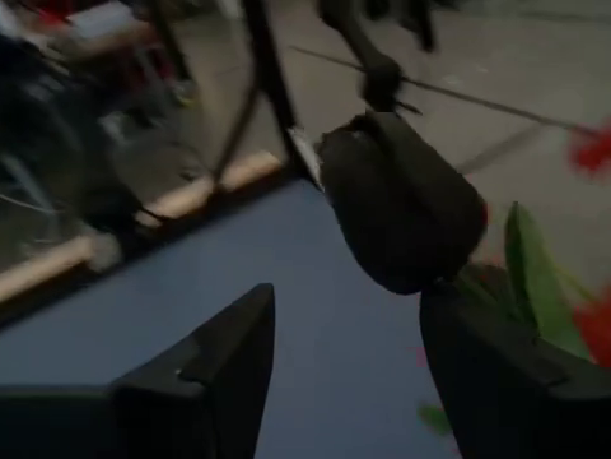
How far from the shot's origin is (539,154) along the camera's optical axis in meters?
2.065

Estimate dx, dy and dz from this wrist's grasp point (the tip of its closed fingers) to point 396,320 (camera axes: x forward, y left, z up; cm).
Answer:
(42.8, -10.7, -9.9)

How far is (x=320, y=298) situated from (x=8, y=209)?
137.66 inches

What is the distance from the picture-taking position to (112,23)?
2366mm

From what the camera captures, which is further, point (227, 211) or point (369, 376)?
point (227, 211)

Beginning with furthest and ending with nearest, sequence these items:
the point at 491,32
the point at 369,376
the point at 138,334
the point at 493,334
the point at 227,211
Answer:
the point at 491,32 → the point at 227,211 → the point at 138,334 → the point at 369,376 → the point at 493,334

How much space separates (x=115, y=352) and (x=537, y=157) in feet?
6.959

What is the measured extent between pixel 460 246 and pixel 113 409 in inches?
3.36

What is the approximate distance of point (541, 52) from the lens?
299.1 centimetres

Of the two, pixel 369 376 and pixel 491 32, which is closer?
pixel 369 376

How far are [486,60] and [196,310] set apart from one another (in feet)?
10.718

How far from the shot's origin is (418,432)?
42.1 cm

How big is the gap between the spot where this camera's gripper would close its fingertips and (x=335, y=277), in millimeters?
519

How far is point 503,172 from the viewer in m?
2.028

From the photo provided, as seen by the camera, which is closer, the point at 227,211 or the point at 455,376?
the point at 455,376

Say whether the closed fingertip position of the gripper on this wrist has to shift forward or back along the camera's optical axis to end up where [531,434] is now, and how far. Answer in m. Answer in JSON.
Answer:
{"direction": "back", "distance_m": 0.048}

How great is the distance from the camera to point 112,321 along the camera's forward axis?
2.191 ft

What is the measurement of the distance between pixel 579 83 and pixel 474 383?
3099 millimetres

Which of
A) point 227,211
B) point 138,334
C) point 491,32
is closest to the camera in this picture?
point 138,334

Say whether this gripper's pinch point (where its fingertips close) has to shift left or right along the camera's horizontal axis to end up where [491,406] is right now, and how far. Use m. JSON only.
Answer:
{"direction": "right", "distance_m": 0.020}

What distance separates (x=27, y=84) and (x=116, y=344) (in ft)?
1.224

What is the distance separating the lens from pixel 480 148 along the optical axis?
224.6cm

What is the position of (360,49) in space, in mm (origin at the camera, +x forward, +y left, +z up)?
(900, -122, 394)

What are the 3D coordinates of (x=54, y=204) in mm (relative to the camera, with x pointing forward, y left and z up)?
(2979, 1796, 177)

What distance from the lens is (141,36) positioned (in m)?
2.429

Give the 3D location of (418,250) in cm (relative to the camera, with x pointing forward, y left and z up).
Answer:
(10.1, -2.8, -0.5)

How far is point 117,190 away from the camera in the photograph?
2.341ft
